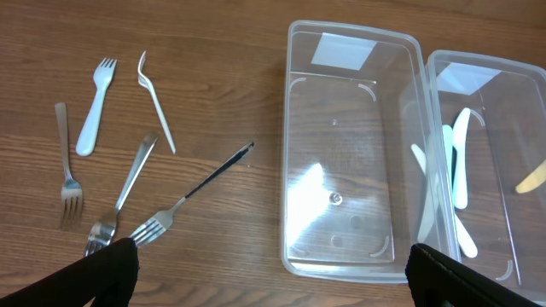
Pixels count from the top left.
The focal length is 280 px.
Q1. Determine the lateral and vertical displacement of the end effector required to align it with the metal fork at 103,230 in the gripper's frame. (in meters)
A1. To center the metal fork at 103,230 on the tool axis, the gripper moves 0.209 meters left and 0.160 meters down.

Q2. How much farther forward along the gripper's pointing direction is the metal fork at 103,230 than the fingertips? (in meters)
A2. Along the gripper's pointing direction, the metal fork at 103,230 lies ahead of the fingertips by 0.190 meters.

